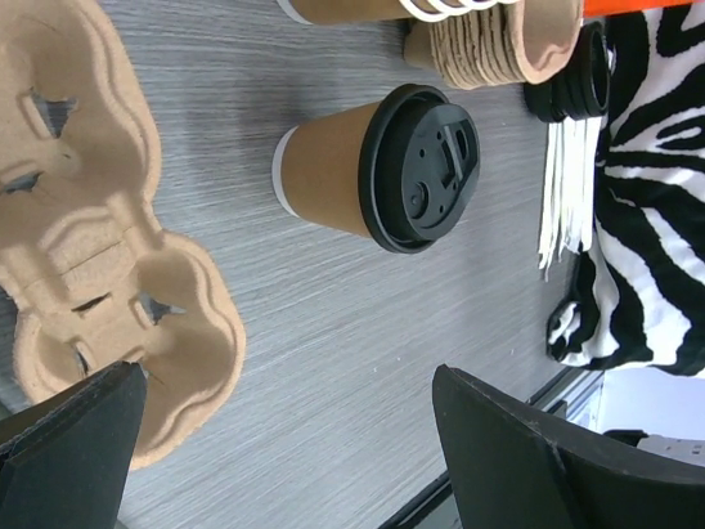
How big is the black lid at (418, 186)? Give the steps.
Real size ≈ 8.9 cm
Opposite edges: (418, 85), (418, 251)
Size in the image = 251 − 85 = 166 px
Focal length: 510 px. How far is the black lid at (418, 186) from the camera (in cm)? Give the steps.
Depth = focal length × real size / size in the image = 510 × 8.9 / 166 = 27.3 cm
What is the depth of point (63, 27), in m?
0.198
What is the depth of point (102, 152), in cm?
22.8
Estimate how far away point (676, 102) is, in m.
0.607
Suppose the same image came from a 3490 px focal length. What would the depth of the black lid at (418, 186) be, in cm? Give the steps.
Depth = focal length × real size / size in the image = 3490 × 8.9 / 166 = 187.1 cm
